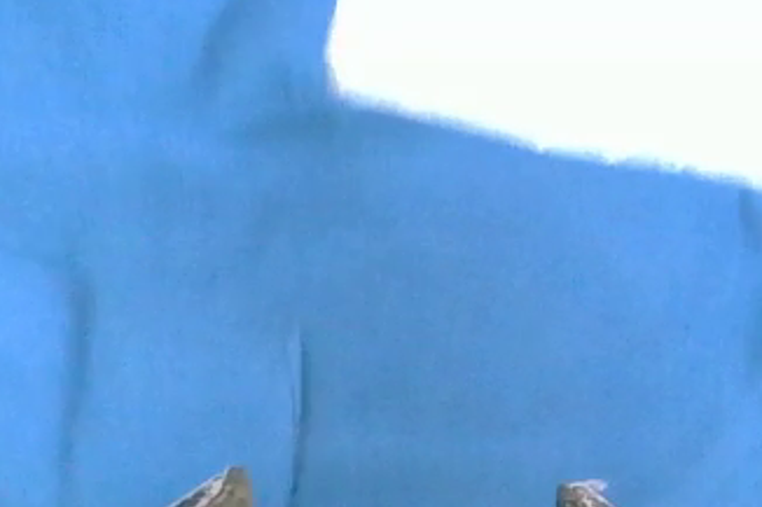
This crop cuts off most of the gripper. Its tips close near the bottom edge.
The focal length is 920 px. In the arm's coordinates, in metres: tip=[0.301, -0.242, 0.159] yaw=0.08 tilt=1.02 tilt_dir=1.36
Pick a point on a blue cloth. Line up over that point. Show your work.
Blue cloth: at (52, 246)
Where the gripper would land: (218, 478)
Gap right in the image ≈ -0.051 m
Gap up in the image ≈ 0.067 m
Image right, in the arm's axes = (cos(yaw), sin(yaw)) = (cos(0.08), sin(0.08)) = (0.997, 0.080)
Image up, in the arm's axes = (-sin(yaw), cos(yaw)) = (-0.080, 0.997)
Move = gap right · image right + gap up · image up = -0.051 · (0.997, 0.080) + 0.067 · (-0.080, 0.997) = (-0.056, 0.063) m
New position = tip + move = (0.301, -0.242) + (-0.056, 0.063) = (0.245, -0.179) m
Length of the move = √((-0.056)² + 0.063²) = 0.084 m
Lined up before moving (within 0.02 m)? 0.084 ≥ 0.02, so no
